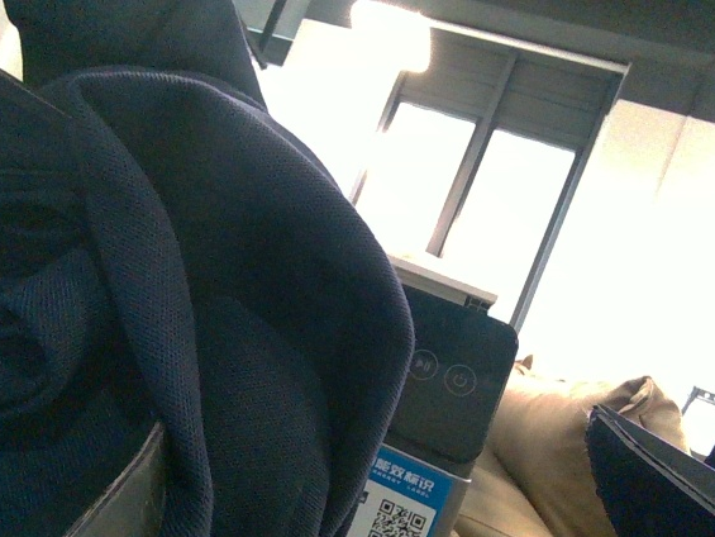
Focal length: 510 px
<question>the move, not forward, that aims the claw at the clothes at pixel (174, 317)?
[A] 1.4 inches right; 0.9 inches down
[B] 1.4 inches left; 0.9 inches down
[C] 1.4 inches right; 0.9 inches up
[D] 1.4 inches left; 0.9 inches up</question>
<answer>[D]</answer>
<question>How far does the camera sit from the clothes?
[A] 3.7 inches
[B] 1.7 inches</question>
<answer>[A]</answer>
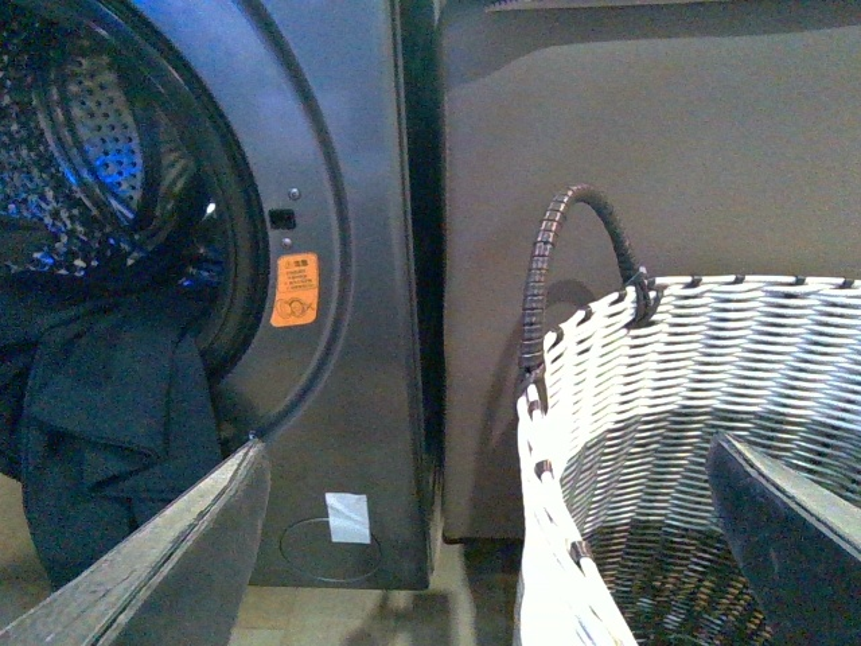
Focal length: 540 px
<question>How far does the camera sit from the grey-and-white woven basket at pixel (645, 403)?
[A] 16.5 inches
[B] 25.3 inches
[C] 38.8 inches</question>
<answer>[A]</answer>
